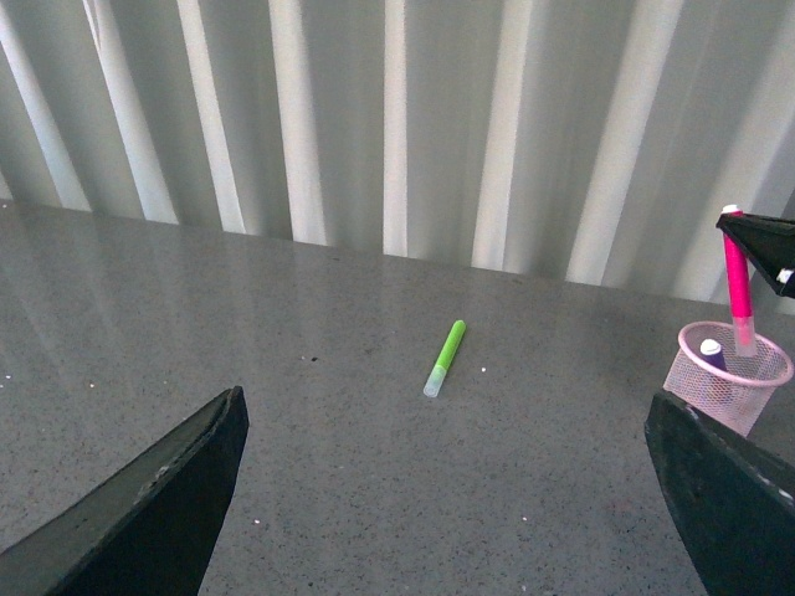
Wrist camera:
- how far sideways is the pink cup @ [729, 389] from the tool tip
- 269 mm to the right.
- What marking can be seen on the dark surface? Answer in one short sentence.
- The dark surface is scattered with small specks.
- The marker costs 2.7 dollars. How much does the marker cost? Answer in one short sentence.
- The marker costs 2.7 dollars.
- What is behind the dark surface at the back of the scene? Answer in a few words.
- A pale, curtain-like backdrop with vertical folds
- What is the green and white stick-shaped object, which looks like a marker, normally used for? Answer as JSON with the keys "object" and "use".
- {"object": "marker", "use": "writing or drawing"}
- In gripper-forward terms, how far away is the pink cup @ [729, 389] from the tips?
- 242 mm.
